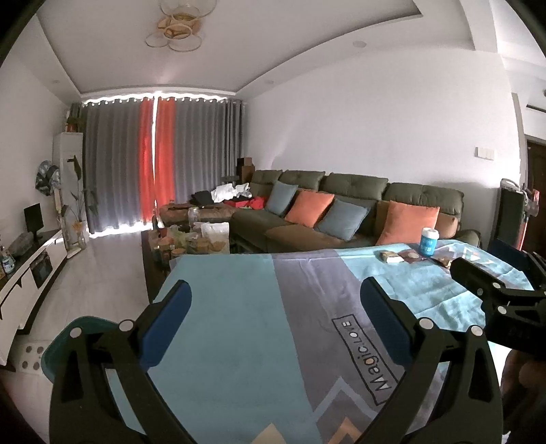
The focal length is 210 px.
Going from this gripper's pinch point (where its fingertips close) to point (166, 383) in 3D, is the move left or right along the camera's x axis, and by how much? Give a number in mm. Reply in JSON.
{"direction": "left", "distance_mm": 119}

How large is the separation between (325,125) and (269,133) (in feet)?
4.092

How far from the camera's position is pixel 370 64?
168.3 cm

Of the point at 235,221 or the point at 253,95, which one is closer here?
the point at 235,221

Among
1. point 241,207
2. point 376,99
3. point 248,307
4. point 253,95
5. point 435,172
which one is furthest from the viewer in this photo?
point 253,95

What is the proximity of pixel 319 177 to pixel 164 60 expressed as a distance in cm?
255.8

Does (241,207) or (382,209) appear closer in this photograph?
(382,209)

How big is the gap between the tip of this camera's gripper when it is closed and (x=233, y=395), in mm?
150

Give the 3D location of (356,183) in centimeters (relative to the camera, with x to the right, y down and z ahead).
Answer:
(77.5, -37.2, 191.0)

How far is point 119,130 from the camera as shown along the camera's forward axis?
2572 mm

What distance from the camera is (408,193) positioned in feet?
4.890

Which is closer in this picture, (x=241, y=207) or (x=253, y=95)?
(x=241, y=207)

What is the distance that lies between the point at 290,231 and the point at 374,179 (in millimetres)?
922

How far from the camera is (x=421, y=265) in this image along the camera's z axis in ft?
1.432

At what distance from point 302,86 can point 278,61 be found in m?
0.523

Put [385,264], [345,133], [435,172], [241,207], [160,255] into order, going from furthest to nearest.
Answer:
[241,207], [345,133], [435,172], [160,255], [385,264]

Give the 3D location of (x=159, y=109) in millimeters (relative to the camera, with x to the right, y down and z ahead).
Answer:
(-2057, -1980, 2890)

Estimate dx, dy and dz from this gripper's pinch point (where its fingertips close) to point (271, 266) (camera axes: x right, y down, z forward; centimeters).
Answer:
(-1.0, 6.2, 31.9)

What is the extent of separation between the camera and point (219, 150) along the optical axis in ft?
12.374

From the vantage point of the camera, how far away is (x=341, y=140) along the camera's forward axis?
7.353ft

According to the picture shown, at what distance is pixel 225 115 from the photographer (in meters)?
3.647

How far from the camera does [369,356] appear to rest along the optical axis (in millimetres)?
207

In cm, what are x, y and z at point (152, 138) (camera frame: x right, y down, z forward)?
(-214.0, -143.8, 297.3)

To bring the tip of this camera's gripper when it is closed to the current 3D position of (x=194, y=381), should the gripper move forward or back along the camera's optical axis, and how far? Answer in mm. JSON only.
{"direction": "forward", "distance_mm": 35}

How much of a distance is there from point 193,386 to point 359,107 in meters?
2.517

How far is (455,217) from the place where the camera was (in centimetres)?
109.5

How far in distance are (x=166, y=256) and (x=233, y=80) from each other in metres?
3.138
